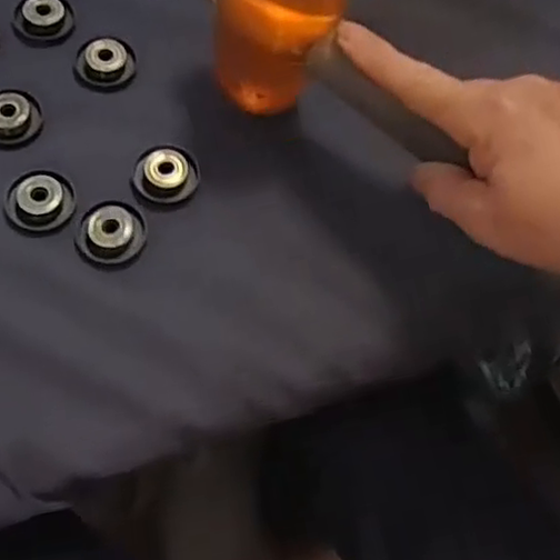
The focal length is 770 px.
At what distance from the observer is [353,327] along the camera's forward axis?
1.226 ft

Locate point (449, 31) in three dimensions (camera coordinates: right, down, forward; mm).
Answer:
(101, -149, 455)

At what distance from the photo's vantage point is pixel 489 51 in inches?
17.79

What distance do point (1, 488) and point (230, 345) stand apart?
11.4 centimetres

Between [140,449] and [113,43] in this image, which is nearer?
[140,449]

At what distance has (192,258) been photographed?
374 millimetres

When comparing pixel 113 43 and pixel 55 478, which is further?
pixel 113 43

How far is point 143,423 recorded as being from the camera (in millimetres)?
333

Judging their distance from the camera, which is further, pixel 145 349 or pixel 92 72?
pixel 92 72

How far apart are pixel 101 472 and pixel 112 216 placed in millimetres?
117

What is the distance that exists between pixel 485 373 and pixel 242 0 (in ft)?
1.62

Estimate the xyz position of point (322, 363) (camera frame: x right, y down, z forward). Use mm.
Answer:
(20, 39, 367)

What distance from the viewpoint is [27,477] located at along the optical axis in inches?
12.39

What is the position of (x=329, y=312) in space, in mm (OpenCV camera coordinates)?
(24, 16, 374)

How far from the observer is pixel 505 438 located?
28.60 inches

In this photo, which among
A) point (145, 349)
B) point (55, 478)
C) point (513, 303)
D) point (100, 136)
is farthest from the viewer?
point (513, 303)

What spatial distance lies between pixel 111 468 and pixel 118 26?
244 millimetres

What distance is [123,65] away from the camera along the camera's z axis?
41.1 centimetres

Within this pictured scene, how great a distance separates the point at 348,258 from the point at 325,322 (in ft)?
0.12

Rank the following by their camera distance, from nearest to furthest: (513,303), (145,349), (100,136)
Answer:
(145,349) → (100,136) → (513,303)

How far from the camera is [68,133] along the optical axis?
0.39 m

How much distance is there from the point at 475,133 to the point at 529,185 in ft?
0.10

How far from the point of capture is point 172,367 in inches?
13.69
